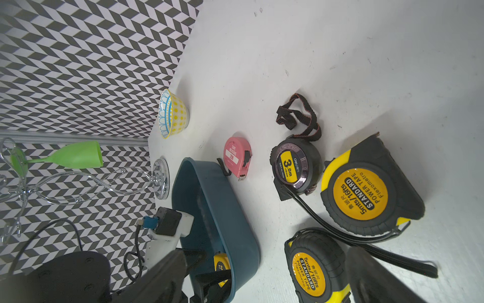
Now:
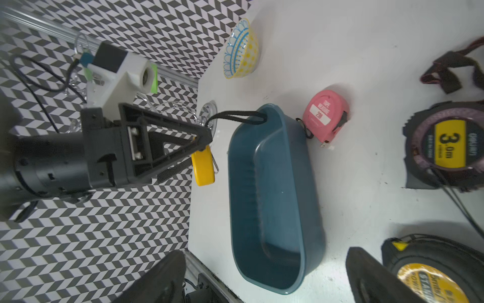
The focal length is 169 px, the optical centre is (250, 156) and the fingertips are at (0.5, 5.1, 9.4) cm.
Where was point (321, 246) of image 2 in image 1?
[256, 261]
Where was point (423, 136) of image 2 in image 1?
[277, 164]
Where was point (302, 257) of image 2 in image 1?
[231, 276]
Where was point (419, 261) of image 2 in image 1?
[297, 251]
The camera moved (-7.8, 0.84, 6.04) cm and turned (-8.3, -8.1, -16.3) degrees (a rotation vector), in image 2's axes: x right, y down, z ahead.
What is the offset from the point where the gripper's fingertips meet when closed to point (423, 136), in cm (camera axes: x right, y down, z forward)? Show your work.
In image 1: (277, 164)
Lens distortion: small
Corrected for the turn = (277, 164) rotated by (8.3, 8.1, 16.3) degrees = (302, 151)
Shift in x = 302 - 423 = -121 px
Pixels from centre = 302 - 250 = 52 px
Depth = (focal length * move right - pixels from centre * move ahead) / shift = (169 * (-7.8) - 52 * 6.04) / (-121) = (-1318.2 - 314.08) / (-121) = -1632.28 / (-121) = 13.5 cm
Right of the camera = (x - centre x) * depth / focal length = (423 - 250) * 13.5 / 169 = 13.8 cm
Down from the camera = (y - centre y) * depth / focal length = (136 - 156) * 13.5 / 169 = -1.6 cm
Offset = (right, down, depth) - fingertips = (13.8, -1.6, 13.5) - (0.5, 5.1, 9.4) = (13.3, -6.7, 4.1) cm
Would closing now pinch that exact spot? no
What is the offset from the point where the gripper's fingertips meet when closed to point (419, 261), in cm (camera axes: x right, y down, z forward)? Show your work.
In image 1: (297, 251)
Lens distortion: small
Corrected for the turn = (297, 251) rotated by (8.3, 8.1, 16.3) degrees = (294, 236)
Shift in x = 294 - 419 = -125 px
Pixels from centre = 294 - 250 = 44 px
Depth = (focal length * move right - pixels from centre * move ahead) / shift = (169 * (-7.8) - 44 * 6.04) / (-125) = (-1318.2 - 265.76) / (-125) = -1583.96 / (-125) = 12.7 cm
Right of the camera ≈ 12.7 cm
Down from the camera ≈ 7.3 cm
Offset = (right, down, depth) - fingertips = (12.7, 7.3, 12.7) - (0.5, 5.1, 9.4) = (12.2, 2.2, 3.3) cm
Would closing now pinch that exact spot? no
